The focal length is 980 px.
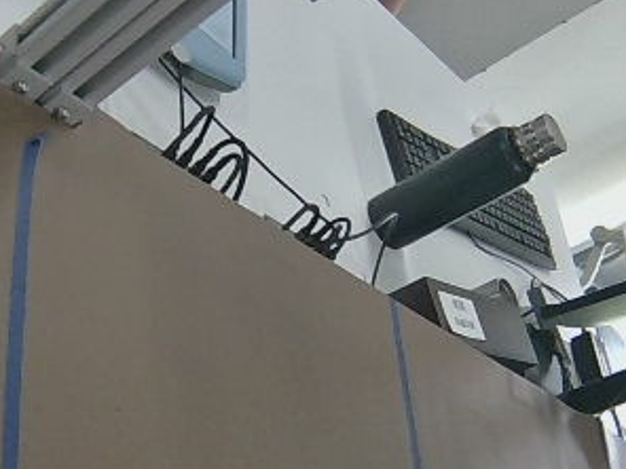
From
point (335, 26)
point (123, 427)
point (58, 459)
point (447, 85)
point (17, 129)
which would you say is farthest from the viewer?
point (447, 85)

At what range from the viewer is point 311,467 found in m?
0.688

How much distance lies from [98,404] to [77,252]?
0.099 m

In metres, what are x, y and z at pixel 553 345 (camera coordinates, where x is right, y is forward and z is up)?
(0.319, 1.346, -0.150)

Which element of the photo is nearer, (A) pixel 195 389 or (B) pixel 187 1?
(B) pixel 187 1

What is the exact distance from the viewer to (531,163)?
43.74 inches

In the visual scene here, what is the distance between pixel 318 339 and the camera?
770 mm

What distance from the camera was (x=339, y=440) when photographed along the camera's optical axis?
731mm

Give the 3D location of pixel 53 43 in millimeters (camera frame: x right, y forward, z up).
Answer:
(-152, 578, 113)

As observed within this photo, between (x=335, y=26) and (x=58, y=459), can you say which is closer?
(x=58, y=459)

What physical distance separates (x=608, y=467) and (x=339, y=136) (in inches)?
19.68

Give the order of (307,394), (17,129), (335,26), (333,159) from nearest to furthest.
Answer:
(17,129), (307,394), (333,159), (335,26)

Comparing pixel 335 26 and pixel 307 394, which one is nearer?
pixel 307 394

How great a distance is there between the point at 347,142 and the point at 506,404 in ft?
1.303

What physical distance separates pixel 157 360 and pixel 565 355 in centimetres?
87.6

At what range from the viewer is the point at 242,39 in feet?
3.486

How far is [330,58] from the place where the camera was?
130.7 centimetres

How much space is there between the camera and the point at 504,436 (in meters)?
0.964

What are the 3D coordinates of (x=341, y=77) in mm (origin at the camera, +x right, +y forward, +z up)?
(35, 1305, 203)

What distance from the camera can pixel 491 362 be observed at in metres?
1.019

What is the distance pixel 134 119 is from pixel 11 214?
0.345m

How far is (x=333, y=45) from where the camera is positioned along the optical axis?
132.5cm

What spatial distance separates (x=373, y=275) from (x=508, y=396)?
206mm
